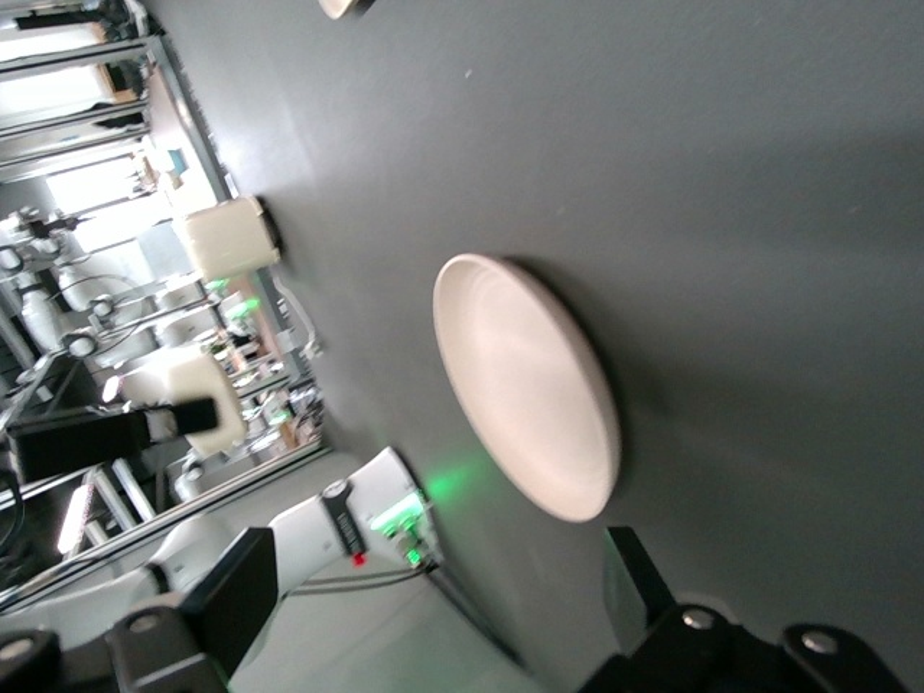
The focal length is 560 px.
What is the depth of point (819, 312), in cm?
19.7
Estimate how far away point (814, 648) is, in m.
0.09
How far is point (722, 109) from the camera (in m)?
0.20
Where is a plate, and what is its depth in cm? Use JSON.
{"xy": [524, 371], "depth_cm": 39.9}
